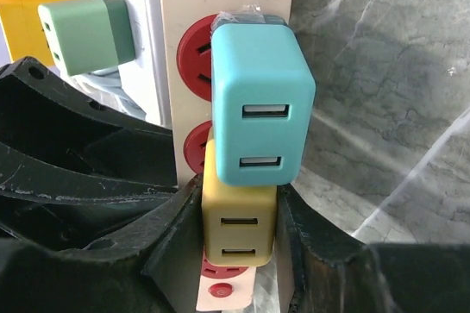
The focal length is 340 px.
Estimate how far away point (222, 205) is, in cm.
11.3
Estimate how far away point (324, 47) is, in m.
0.13
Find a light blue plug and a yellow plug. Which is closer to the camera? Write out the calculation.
Light blue plug: pixel (261, 78), depth ≈ 8.4 cm
Yellow plug: pixel (239, 213), depth ≈ 11.5 cm
Depths: 8.4 < 11.5
Answer: light blue plug
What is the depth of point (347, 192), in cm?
15.0
